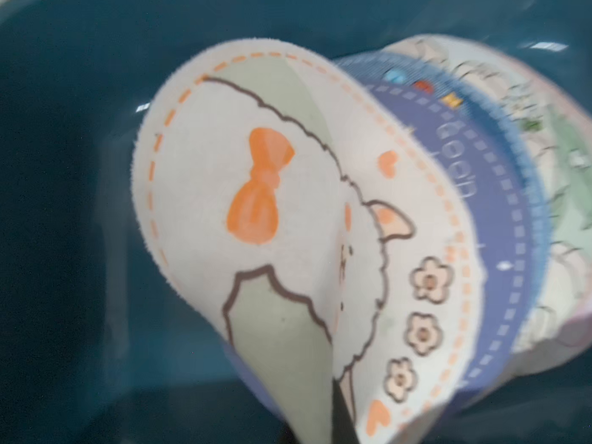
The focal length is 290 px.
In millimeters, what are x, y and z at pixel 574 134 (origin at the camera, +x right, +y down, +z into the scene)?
(164, -48, 155)

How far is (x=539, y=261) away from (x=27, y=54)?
26.2 centimetres

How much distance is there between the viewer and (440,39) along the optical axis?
6.45 inches

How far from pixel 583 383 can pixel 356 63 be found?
0.20 meters

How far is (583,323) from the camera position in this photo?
140mm

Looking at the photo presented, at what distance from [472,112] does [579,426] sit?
0.17 m

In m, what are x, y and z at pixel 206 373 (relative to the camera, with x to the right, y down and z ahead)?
(-0.050, 0.081, 0.167)

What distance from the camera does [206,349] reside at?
169 mm

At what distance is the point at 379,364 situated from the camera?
0.392 ft

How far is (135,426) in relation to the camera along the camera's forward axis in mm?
167

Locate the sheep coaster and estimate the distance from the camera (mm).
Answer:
[271,194], 91 mm

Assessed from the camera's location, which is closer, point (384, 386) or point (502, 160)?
point (384, 386)

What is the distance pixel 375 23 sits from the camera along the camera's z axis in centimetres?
16.0

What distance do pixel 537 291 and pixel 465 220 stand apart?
0.05 m

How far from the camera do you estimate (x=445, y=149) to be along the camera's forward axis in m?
0.14

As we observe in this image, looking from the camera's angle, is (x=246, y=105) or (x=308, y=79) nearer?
(x=246, y=105)

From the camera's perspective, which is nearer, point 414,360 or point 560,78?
point 414,360

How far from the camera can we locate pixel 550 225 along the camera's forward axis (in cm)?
14.0
